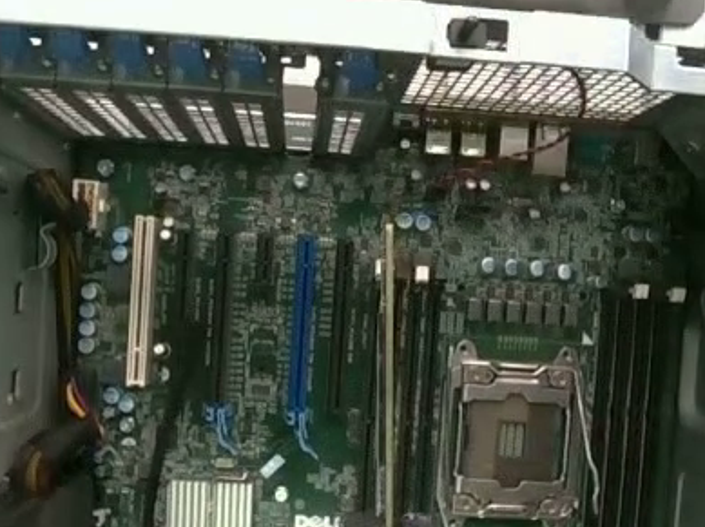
Input: Please report the distance between the lens and the socket at (510,442). Roughly is fine.
Output: About 38 centimetres.
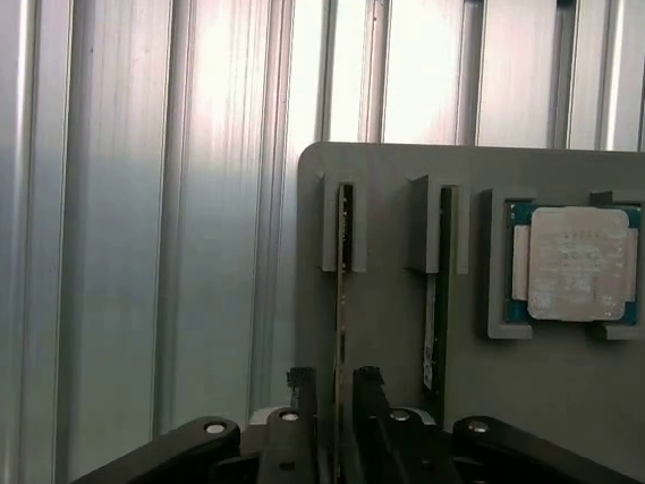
Input: Please report the distance between the lens and the grey holder at (432,228). Roughly is fine.
Output: About 16 centimetres.
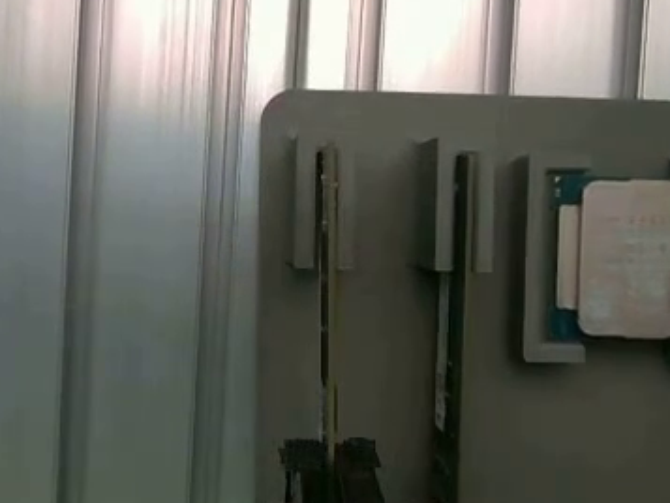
Input: Please report the distance between the lens and the grey holder at (624,453). Roughly is fine.
Output: About 22 centimetres.
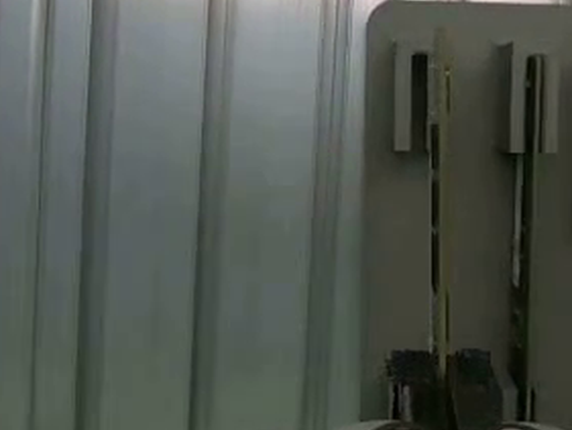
Input: Please report the distance between the lens and pixel (448,125). Roughly is fine.
Output: About 26 centimetres.
